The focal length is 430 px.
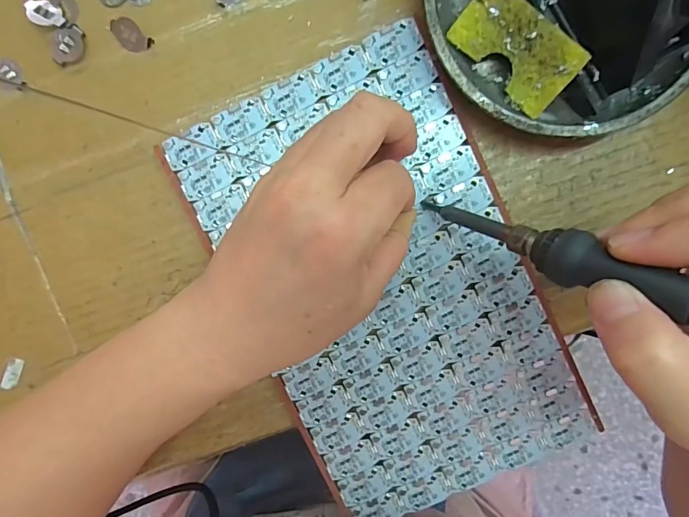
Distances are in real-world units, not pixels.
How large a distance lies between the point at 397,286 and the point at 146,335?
130 millimetres

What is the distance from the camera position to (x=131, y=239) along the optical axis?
0.785 feet

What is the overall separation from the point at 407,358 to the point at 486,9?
0.601 ft

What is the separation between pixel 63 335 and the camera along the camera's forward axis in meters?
0.246

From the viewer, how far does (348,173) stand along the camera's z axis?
169 millimetres

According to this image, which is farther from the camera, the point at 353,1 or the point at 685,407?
the point at 353,1

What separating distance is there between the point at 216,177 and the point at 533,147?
174 mm

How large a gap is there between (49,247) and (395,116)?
206 millimetres

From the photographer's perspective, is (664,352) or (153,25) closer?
(664,352)

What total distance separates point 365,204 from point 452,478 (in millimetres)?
181

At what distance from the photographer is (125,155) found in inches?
9.32

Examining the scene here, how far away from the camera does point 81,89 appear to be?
0.233 meters

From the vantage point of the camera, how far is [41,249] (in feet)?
0.790

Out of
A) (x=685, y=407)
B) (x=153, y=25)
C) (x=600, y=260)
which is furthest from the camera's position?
(x=153, y=25)

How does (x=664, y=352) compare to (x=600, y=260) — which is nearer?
(x=664, y=352)

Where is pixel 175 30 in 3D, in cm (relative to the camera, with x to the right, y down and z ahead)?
(-9.1, -12.3, 23.0)

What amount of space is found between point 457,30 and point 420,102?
0.037 meters

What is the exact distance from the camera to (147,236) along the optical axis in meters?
0.240

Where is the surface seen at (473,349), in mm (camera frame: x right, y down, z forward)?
(72, 52, 245)

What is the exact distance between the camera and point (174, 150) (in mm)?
230

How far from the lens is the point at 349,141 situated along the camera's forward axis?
0.539ft

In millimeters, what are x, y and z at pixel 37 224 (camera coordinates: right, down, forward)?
(-174, -19, 238)

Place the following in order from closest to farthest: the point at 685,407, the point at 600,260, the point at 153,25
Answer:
the point at 685,407, the point at 600,260, the point at 153,25
